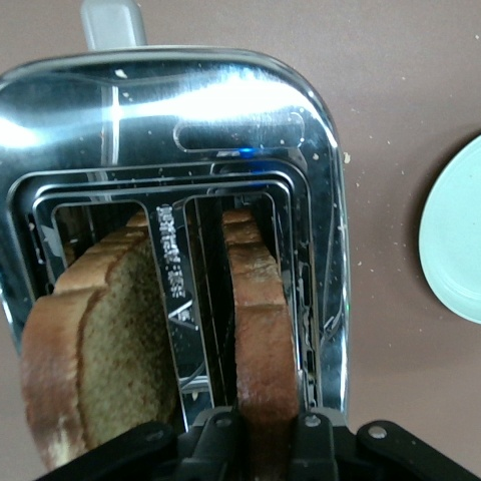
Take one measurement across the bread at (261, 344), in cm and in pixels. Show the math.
Real span ~ 1.9 cm
Opposite edges: (236, 347), (293, 342)
Apparent span = sqrt((293 - 236)**2 + (347 - 342)**2) = 57 px
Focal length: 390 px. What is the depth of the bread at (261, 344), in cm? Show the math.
Depth = focal length * real span / apparent span = 390 * 1.9 / 57 = 13.0 cm
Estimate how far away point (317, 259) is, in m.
0.17
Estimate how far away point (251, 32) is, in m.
0.30
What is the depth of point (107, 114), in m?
0.14
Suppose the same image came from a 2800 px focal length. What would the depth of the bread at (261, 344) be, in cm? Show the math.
Depth = focal length * real span / apparent span = 2800 * 1.9 / 57 = 93.3 cm
